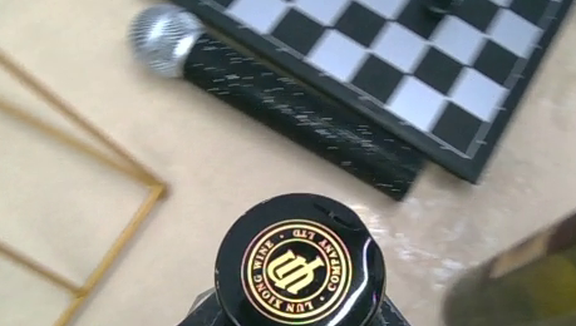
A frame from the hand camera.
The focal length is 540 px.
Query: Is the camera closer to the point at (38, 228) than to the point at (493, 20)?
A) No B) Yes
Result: B) Yes
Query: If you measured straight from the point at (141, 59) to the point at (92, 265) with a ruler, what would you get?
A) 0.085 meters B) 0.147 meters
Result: B) 0.147 meters
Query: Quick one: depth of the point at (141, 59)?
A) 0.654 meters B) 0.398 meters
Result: B) 0.398 meters
